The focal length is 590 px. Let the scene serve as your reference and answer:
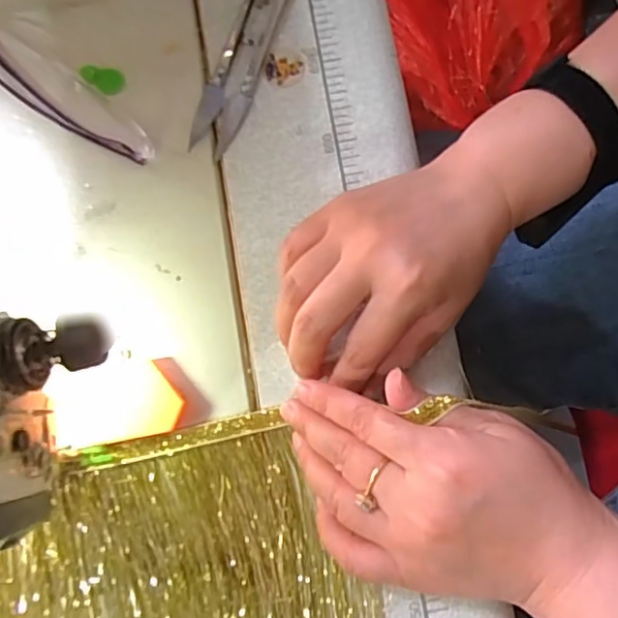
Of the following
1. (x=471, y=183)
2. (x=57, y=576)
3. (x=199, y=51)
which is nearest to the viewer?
(x=471, y=183)

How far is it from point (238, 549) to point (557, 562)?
15.5 centimetres

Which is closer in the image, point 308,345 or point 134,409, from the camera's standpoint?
point 308,345

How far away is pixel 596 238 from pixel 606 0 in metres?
0.879

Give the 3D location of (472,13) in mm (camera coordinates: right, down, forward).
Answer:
(222, -402, 771)

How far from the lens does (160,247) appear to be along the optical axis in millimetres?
338

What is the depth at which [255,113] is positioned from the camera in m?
0.343

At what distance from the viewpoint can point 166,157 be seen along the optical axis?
34.6 centimetres

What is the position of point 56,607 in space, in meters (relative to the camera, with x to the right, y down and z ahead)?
(-0.122, 0.147, 0.310)

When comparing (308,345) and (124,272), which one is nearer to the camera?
(308,345)

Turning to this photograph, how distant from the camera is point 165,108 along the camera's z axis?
349mm

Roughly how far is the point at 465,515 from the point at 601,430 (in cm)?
38.6

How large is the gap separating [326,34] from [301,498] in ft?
0.862

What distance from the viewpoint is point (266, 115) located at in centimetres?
34.3

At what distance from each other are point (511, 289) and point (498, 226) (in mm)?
135

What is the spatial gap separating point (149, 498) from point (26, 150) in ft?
0.674

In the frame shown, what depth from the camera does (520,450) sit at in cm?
23.8

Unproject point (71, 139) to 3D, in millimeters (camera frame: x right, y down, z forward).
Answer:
(-132, -95, 352)

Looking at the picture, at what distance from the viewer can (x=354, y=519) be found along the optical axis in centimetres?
25.6

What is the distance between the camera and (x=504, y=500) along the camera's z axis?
23.0cm

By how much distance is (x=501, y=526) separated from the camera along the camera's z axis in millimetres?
231

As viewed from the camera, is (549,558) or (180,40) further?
(180,40)

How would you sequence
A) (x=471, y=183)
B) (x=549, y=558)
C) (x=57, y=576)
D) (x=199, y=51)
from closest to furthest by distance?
(x=549, y=558), (x=471, y=183), (x=57, y=576), (x=199, y=51)
